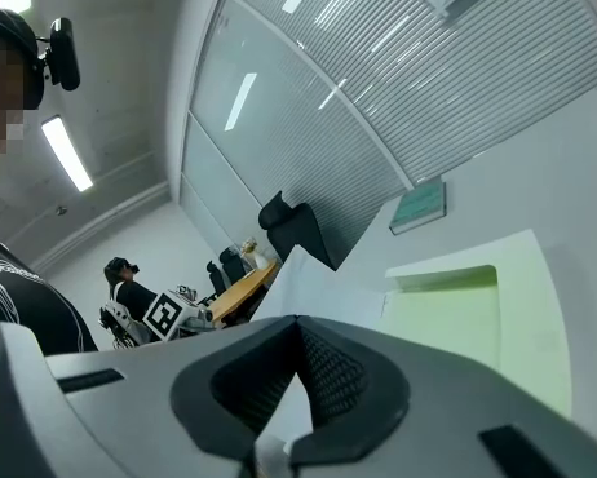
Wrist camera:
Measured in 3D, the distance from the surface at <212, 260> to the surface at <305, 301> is 3.70 meters.
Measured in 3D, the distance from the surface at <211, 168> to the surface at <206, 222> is 1.31 meters.
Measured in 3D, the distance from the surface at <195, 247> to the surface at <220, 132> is 2.68 meters.
